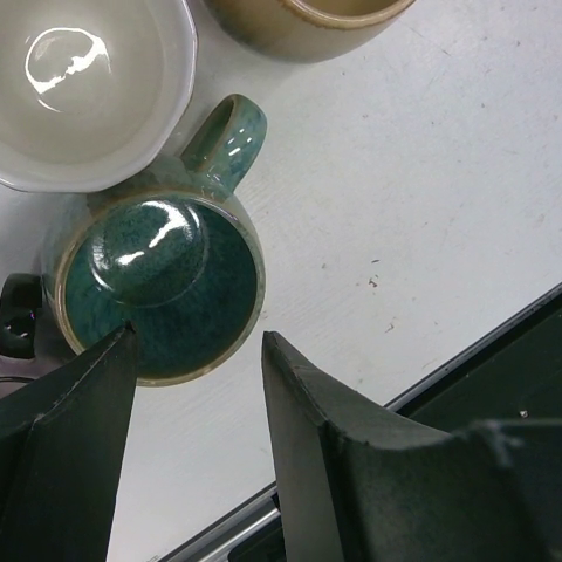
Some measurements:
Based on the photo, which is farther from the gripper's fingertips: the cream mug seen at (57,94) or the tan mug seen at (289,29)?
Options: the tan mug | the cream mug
the cream mug
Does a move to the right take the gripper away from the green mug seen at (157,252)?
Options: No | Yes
Yes
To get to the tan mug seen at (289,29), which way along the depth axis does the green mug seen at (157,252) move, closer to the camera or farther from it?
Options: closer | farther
closer
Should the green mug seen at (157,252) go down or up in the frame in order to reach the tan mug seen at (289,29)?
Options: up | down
up
